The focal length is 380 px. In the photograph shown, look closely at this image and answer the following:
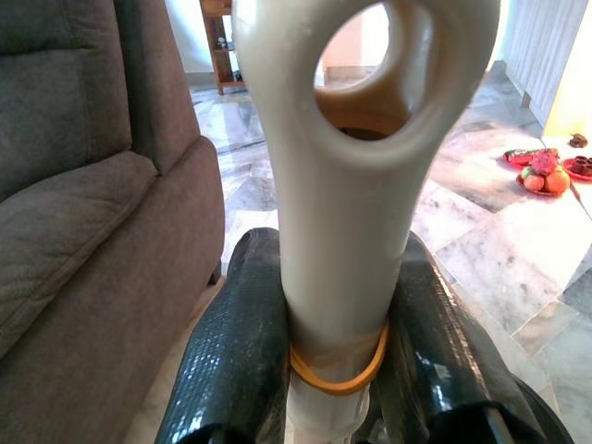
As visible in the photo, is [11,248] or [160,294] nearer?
[11,248]

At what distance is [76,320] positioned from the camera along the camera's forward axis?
52.8 cm

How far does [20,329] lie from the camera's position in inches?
17.39

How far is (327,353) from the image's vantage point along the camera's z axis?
0.222 feet

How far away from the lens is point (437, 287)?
0.069 meters

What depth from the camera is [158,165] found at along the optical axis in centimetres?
74.4

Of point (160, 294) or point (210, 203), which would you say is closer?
point (160, 294)

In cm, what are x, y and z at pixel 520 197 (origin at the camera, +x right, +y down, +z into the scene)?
(77.2, -8.3, 130.8)

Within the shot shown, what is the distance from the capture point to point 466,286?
102.5 centimetres

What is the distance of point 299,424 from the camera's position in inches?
3.54

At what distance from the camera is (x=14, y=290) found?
1.473ft

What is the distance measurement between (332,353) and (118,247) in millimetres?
618

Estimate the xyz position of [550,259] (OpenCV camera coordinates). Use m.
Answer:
(0.719, 0.109, 1.070)

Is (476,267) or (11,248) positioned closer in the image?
(11,248)

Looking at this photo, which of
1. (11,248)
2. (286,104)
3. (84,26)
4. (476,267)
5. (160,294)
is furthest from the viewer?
(476,267)

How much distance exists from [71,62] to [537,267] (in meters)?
1.186

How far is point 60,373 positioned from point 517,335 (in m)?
0.927

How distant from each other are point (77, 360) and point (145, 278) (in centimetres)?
17.7

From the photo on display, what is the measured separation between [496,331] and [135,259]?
2.706 feet

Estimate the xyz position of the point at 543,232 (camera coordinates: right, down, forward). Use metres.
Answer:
(0.756, 0.036, 1.159)

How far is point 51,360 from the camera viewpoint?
48.6 cm

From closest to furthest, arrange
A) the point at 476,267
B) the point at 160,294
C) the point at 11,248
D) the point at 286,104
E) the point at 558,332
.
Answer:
the point at 286,104, the point at 11,248, the point at 160,294, the point at 558,332, the point at 476,267

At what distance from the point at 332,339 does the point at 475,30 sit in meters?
0.052
